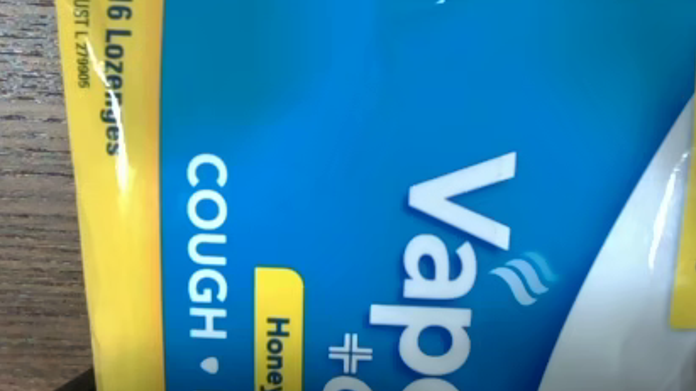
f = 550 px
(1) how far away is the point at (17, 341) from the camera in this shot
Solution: approx. 10 centimetres
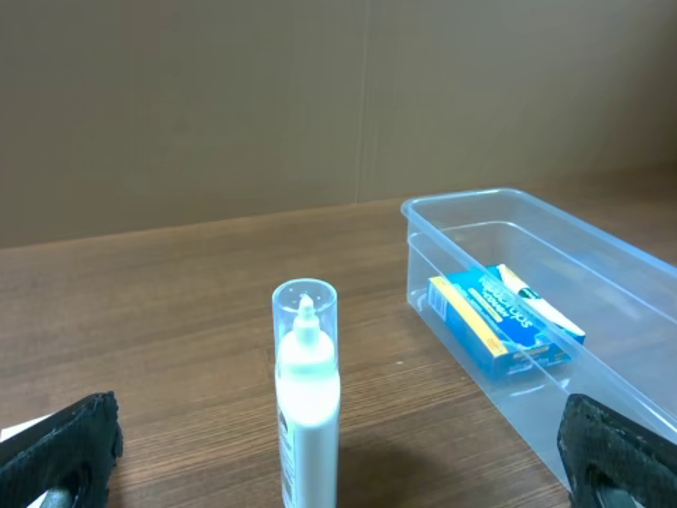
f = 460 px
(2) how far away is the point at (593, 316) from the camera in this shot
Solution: approx. 38 centimetres
